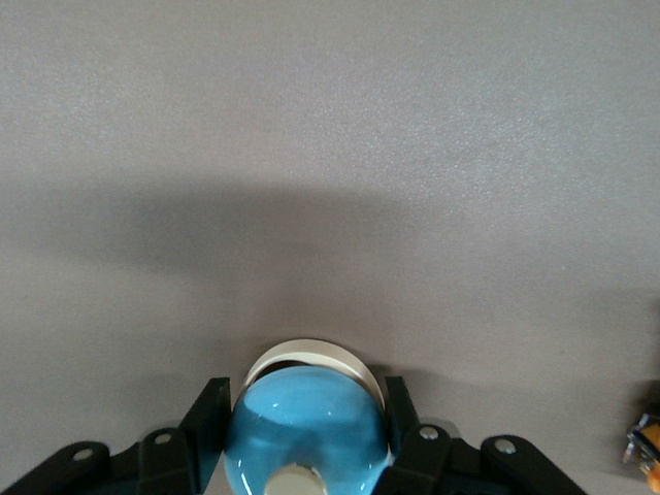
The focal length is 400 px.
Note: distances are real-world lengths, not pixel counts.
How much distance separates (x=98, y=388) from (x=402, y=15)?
0.607 feet

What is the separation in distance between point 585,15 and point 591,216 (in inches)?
2.68

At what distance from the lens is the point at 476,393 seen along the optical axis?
0.16m

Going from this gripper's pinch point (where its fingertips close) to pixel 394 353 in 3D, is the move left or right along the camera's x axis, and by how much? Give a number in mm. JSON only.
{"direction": "right", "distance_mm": 35}

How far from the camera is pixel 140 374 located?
0.16m

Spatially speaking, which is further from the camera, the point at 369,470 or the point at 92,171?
the point at 92,171

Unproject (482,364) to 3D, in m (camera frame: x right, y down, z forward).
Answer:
(0.058, 0.045, 0.154)

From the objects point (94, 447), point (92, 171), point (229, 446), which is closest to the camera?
point (94, 447)

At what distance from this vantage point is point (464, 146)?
142 millimetres

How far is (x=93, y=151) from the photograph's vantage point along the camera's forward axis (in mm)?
148

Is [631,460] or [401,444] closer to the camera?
[401,444]

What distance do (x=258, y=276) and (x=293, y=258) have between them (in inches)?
0.61

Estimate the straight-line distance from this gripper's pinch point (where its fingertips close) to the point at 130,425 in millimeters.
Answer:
75

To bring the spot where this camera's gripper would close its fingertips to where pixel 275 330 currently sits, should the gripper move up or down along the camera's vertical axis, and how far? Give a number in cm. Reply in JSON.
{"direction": "up", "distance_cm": 2.8}

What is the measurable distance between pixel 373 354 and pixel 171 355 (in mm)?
81

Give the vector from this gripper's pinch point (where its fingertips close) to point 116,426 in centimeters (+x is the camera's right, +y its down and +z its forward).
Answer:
(-8.0, 1.5, 0.2)

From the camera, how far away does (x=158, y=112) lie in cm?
14.5

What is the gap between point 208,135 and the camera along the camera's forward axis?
0.477 ft

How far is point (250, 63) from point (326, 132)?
0.04 meters

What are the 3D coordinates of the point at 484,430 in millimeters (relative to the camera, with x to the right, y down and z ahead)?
(61, 73, 158)

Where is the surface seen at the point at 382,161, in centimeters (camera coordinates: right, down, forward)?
(1.8, -3.2, 14.3)

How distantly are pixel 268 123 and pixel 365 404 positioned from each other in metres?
0.10

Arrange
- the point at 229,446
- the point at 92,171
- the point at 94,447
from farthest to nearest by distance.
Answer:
the point at 92,171
the point at 229,446
the point at 94,447

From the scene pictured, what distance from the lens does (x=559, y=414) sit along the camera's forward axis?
15.6 centimetres

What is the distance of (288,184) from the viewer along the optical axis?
0.480 feet

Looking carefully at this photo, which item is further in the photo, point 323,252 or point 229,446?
point 323,252

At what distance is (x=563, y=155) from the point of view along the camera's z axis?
141mm
